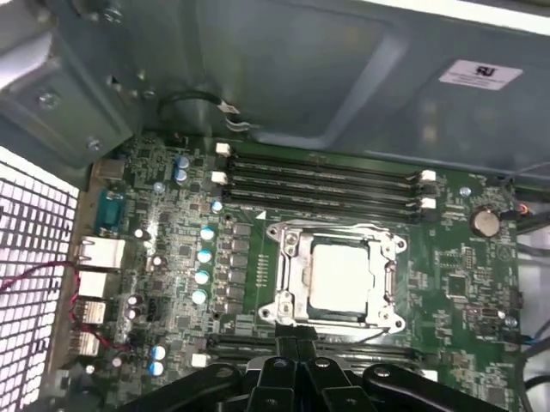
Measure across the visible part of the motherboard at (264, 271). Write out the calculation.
Real size ~ 30.1 cm
Edge pixels: (89, 269), (516, 274)
Size in the image = sqrt((516 - 89)**2 + (274 - 269)**2) = 427 px
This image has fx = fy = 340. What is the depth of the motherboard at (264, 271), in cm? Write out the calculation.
Depth = focal length * real size / size in the image = 340 * 30.1 / 427 = 24.0 cm
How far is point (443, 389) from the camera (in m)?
0.10
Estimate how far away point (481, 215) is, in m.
0.26
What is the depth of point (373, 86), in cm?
17.2
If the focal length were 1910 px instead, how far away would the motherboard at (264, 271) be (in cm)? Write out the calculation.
Depth = focal length * real size / size in the image = 1910 * 30.1 / 427 = 134.6 cm
